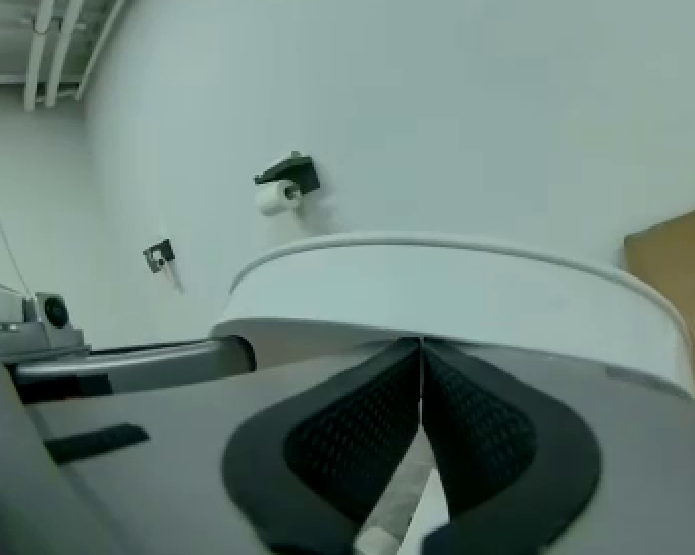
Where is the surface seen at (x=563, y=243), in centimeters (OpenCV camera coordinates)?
(47.5, -5.2, 57.9)

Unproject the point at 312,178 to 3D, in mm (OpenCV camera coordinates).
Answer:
(-109, -284, 887)

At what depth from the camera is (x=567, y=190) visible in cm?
52.6

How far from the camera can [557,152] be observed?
50.4 cm

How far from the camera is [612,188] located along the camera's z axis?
0.47 metres

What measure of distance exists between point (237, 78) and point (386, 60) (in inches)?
22.96

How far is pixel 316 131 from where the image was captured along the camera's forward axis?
0.82 meters

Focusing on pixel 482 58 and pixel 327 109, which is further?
pixel 327 109

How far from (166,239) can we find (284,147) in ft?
3.43

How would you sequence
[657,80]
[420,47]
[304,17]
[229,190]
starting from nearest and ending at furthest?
[657,80]
[420,47]
[304,17]
[229,190]

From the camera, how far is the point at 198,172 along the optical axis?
3.982ft

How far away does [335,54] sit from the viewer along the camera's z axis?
69.0 centimetres

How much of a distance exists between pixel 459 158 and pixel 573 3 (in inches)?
17.15

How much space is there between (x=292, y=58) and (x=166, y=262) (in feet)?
4.25

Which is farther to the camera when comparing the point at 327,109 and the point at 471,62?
the point at 327,109

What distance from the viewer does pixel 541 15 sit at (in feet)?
1.28

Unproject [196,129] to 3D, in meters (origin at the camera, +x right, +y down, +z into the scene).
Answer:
(-0.637, -0.552, 1.132)

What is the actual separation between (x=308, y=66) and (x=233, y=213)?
2.056ft

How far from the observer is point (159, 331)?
7.048ft

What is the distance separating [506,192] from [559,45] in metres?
0.35

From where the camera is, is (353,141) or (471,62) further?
(353,141)

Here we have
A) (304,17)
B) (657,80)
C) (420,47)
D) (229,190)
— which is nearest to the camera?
(657,80)

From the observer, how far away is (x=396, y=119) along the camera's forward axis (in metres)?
0.68
